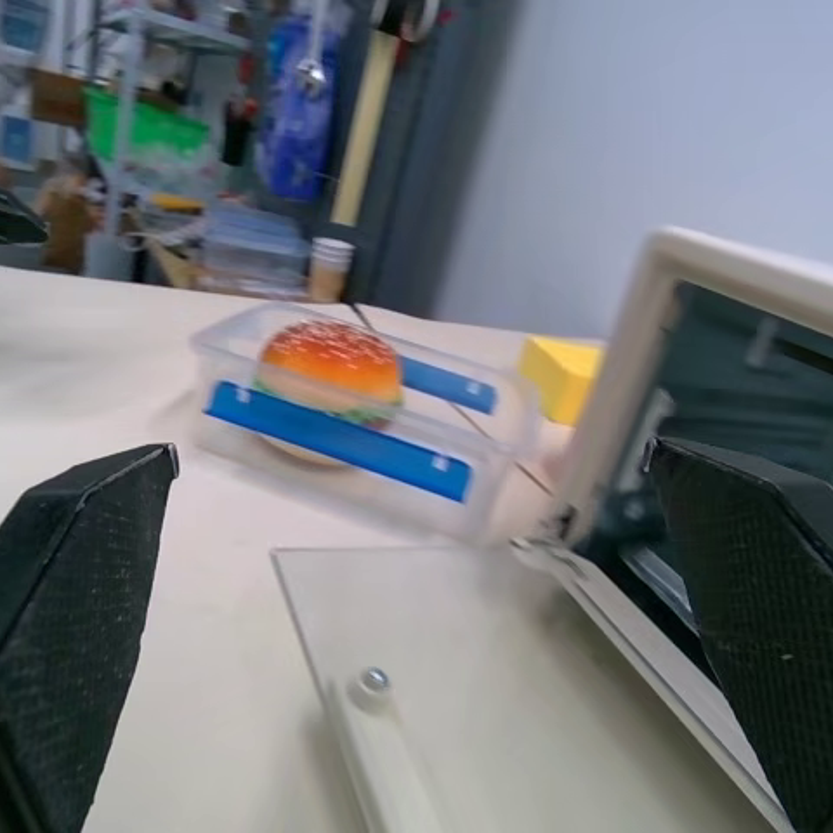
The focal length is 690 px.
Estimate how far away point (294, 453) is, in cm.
41.4
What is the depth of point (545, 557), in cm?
32.6
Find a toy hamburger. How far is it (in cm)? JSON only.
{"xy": [320, 365], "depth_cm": 40.4}
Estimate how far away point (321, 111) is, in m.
1.146
